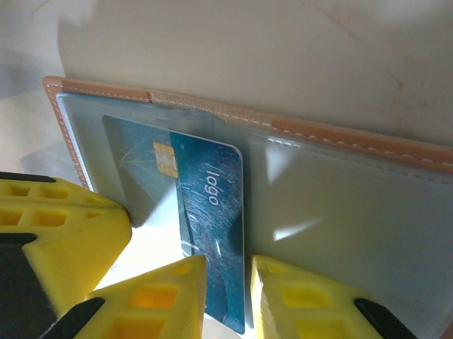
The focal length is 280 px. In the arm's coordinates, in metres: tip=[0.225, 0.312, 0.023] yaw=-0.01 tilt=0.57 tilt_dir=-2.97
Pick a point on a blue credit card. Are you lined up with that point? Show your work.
Blue credit card: at (211, 205)
Spot straight below the gripper: (229, 268)
Offset right in the image ≈ -0.007 m
Offset up in the image ≈ 0.025 m
Image right, in the arm's axes = (cos(yaw), sin(yaw)) = (cos(-0.01), sin(-0.01)) = (1.000, -0.010)
Image up, in the arm's axes = (-sin(yaw), cos(yaw)) = (0.010, 1.000)
Move = offset right × image right + offset up × image up = -0.007 × (1.000, -0.010) + 0.025 × (0.010, 1.000) = (-0.007, 0.025) m
Goal = tip + move = (0.225, 0.312) + (-0.007, 0.025) = (0.218, 0.337) m
Length of the move = √((-0.007)² + 0.025²) = 0.026 m
Lined up (within 0.02 m)? 0.026 ≥ 0.02, so no
